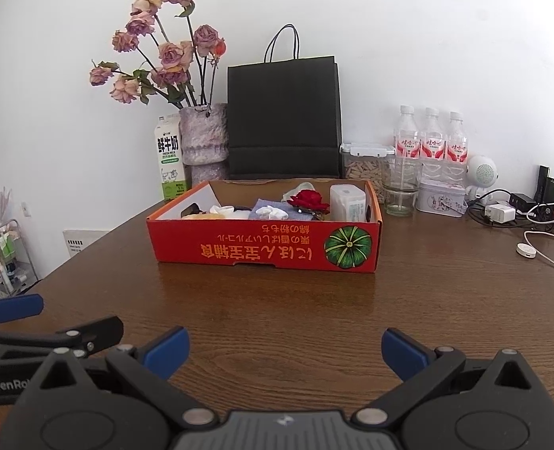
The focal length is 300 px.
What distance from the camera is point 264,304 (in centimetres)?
32.2

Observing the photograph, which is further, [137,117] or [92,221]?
[92,221]

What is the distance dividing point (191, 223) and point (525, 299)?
46.6 centimetres

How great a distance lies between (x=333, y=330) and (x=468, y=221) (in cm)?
43.8

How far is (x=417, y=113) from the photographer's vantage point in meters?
0.612

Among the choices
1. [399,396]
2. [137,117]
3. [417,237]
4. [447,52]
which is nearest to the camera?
[399,396]

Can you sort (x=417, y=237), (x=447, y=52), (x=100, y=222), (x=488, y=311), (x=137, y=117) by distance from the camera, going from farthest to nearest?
(x=100, y=222)
(x=137, y=117)
(x=447, y=52)
(x=417, y=237)
(x=488, y=311)

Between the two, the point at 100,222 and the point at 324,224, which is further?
the point at 100,222

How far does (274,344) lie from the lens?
26.1 centimetres

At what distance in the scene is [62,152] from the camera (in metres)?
0.986

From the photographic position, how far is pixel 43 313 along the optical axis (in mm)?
316

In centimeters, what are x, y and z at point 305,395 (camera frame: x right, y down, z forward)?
(2.2, 13.4, 20.5)

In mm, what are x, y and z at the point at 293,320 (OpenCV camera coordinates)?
(17, 98, 292)

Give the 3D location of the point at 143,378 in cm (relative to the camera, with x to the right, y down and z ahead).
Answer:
(-3.5, 3.9, 6.3)

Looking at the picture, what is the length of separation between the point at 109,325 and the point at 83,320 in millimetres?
215

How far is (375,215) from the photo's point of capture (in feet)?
1.231

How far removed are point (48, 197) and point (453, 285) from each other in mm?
1567

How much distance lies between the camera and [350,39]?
0.606m

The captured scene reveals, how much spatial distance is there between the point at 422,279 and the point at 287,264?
0.180 meters

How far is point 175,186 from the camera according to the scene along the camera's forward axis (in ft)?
2.536

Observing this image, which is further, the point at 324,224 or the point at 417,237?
the point at 417,237

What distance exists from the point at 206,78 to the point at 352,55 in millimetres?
388

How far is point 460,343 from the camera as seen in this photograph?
232 millimetres
